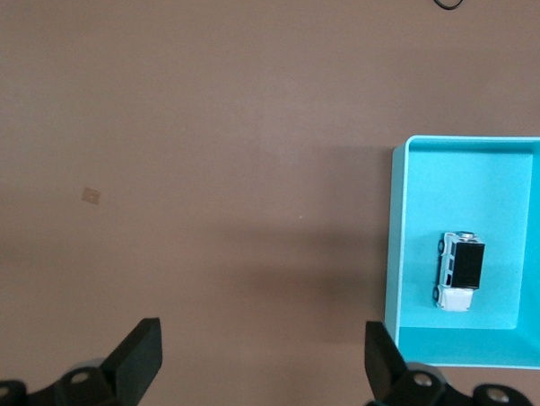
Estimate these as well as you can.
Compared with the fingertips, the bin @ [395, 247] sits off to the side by 16.9 centimetres to the right.
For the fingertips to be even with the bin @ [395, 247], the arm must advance 34.1 centimetres.
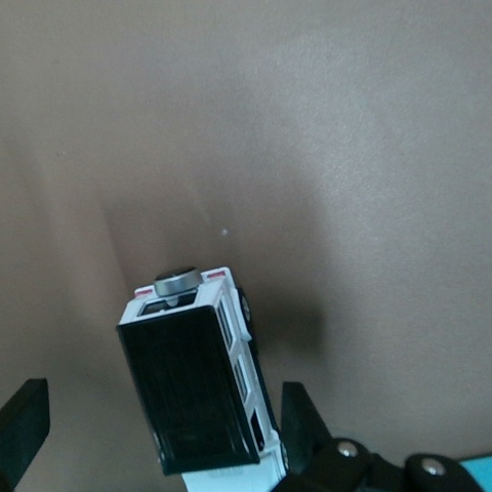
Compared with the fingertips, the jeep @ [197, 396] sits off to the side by 1.1 centimetres to the right.
